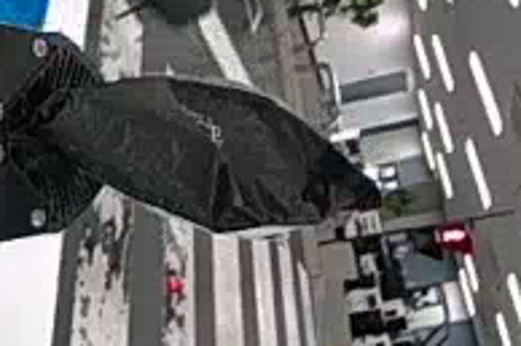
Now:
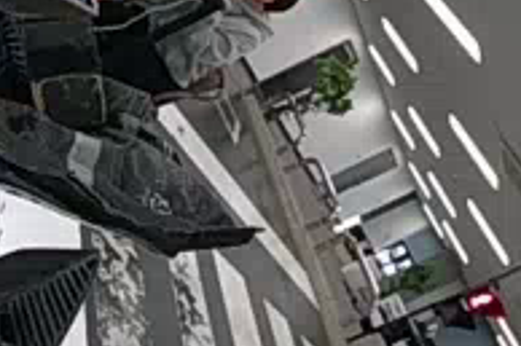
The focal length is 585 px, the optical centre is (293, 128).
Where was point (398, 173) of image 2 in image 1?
[406, 97]
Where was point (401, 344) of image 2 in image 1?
[368, 258]
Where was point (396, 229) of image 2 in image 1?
[390, 150]
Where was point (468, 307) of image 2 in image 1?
[440, 239]
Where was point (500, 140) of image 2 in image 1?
[515, 89]
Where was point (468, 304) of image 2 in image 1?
[440, 236]
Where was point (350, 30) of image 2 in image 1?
out of view
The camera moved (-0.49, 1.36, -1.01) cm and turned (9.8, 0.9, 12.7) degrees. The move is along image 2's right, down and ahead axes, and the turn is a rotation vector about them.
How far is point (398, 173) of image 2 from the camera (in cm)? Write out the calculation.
In image 1: (406, 97)
Lens distortion: small
With the camera's turn undone = (406, 97) rotated by (-9.8, -0.9, -12.7) degrees = (398, 173)
Parallax in x = 398 - 398 = 0 px, too small to triangulate
Estimated depth ~ 921.2 cm
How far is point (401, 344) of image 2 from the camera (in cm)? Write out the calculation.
In image 1: (368, 258)
Lens distortion: small
With the camera's turn undone = (368, 258) rotated by (-9.8, -0.9, -12.7) degrees = (402, 347)
Parallax in y = 347 - 344 = 3 px, too small to triangulate
Estimated depth ~ 924.2 cm
